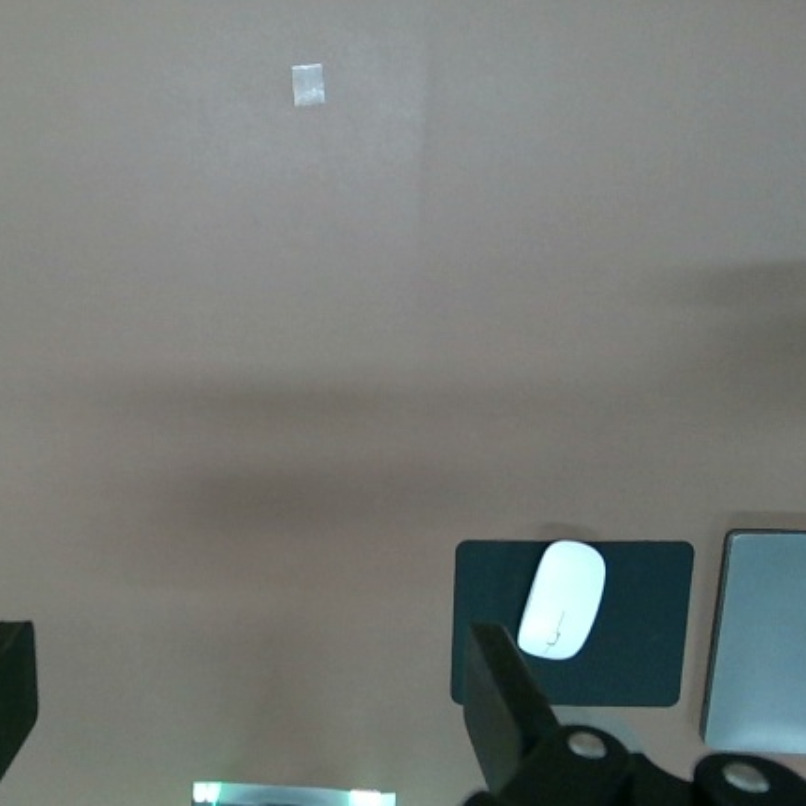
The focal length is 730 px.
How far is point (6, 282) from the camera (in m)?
0.611
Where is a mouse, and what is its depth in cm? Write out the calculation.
Position in the image: (572, 572)
Edges: (530, 590), (596, 612)
Size in pixels = sqrt((596 - 530)**2 + (612 - 590)**2) = 70 px
Physical size ~ 5.9 cm
Depth = focal length * physical size / size in pixels = 730 * 5.9 / 70 = 61.5 cm
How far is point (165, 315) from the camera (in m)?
0.610
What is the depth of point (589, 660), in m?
0.655
